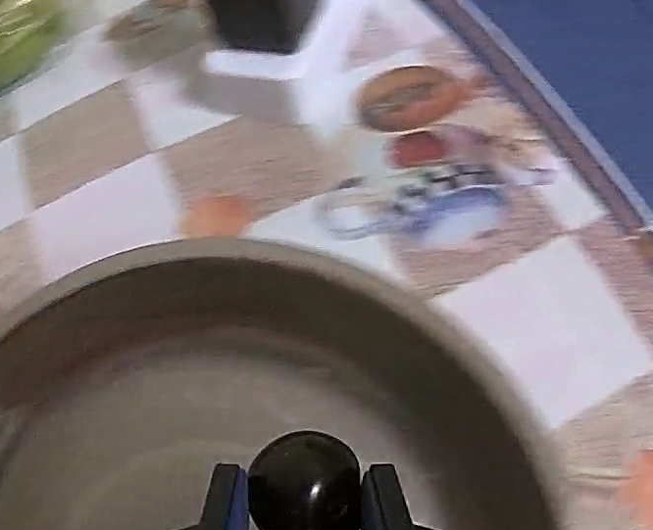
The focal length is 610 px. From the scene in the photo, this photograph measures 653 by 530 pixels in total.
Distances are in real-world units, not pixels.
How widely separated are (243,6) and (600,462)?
0.703ft

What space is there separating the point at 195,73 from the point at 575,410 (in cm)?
23.2

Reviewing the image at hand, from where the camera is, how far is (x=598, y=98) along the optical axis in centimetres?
25.7

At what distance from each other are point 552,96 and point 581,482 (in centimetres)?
17.2

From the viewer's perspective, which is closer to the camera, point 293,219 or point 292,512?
point 292,512

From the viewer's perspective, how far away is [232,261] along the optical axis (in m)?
0.196

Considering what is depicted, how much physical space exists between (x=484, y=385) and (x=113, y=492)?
132 millimetres

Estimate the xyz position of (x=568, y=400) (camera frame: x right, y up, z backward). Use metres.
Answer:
(0.084, -0.045, -0.192)

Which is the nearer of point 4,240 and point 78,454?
point 78,454

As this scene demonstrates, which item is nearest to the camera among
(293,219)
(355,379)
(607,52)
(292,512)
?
(292,512)

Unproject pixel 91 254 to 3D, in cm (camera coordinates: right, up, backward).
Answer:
(-10.0, 0.6, -24.3)

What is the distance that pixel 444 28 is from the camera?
0.945 feet

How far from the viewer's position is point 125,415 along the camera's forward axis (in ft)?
0.669

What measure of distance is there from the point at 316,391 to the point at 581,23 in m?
0.240

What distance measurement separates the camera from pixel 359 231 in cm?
23.3

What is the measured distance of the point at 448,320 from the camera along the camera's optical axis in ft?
0.578

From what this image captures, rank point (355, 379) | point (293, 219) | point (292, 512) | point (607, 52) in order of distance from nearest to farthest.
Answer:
point (292, 512) < point (355, 379) < point (293, 219) < point (607, 52)

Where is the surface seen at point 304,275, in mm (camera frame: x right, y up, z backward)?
(-7, -3, -192)

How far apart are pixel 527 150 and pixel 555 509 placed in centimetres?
15.4

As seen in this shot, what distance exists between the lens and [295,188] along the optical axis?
0.247m

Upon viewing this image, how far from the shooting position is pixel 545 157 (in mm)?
242

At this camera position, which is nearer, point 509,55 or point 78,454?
point 78,454

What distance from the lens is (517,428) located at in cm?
15.9
